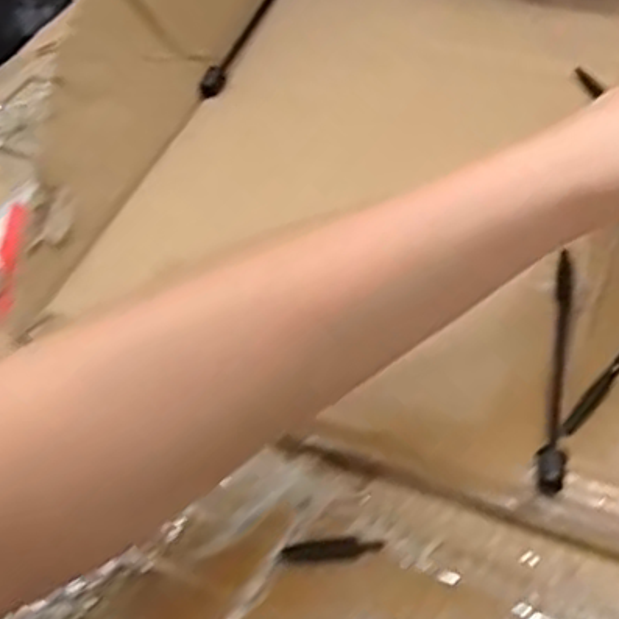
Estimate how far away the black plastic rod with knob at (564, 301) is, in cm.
34.0
